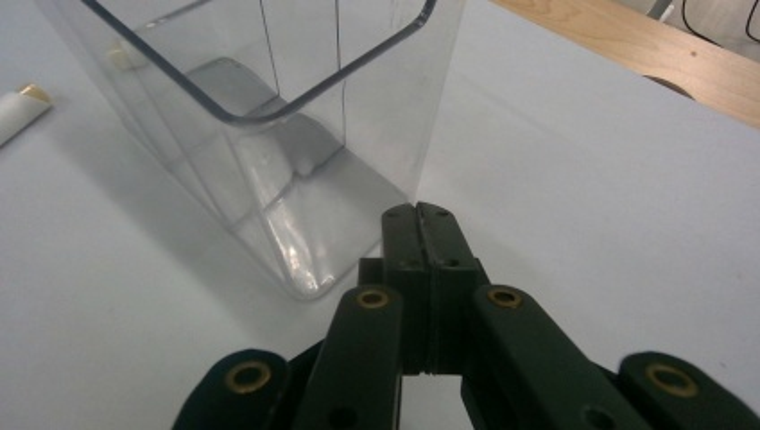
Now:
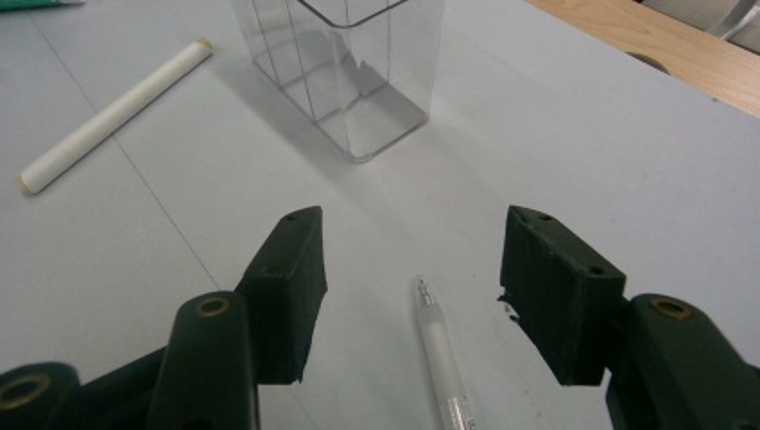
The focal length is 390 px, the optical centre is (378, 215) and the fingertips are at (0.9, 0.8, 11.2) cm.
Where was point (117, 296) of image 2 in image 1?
out of view
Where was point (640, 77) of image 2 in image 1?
[685, 116]
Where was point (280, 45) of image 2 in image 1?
[144, 104]
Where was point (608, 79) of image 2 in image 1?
[645, 120]
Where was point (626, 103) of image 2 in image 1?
[678, 154]
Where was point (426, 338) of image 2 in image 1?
out of view
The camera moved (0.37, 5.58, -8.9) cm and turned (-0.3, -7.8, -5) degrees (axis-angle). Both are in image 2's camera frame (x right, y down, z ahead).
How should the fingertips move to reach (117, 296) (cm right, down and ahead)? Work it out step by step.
In image 1: out of view, so can't triangulate
Depth ≈ 18.7 cm
Right of the camera = (x - centre x) · depth / focal length = (117 - 378) · 18.7 / 390 = -12.5 cm
Down from the camera = (y - centre y) · depth / focal length = (296 - 215) · 18.7 / 390 = 3.9 cm
From the fingertips = (right, down, depth) - fingertips = (-12.5, 3.9, 18.7) - (0.9, 0.8, 11.2) = (-13.4, 3.1, 7.5) cm
Between the fingers? no
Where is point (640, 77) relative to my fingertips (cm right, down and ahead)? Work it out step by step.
In image 1: (685, 116)
Lens distortion: small
Without the rotation = (685, 116) rotated by (0.3, 7.8, 5) degrees = (792, 134)
Parallax in x = 792 - 640 = 152 px
Pixels from centre = 792 - 378 = 414 px
Depth = (focal length · move right - pixels from centre · move ahead) / parallax = (390 · 0.37 - 414 · (-8.9)) / 152 = (144.3 - (-3684.6)) / 152 = 3828.9 / 152 = 25.2 cm
Right of the camera ≈ 17.2 cm
Down from the camera ≈ -9.0 cm
From the fingertips = (right, down, depth) - fingertips = (17.2, -9.0, 25.2) - (0.9, 0.8, 11.2) = (16.3, -9.8, 14.0) cm
Between the fingers? no
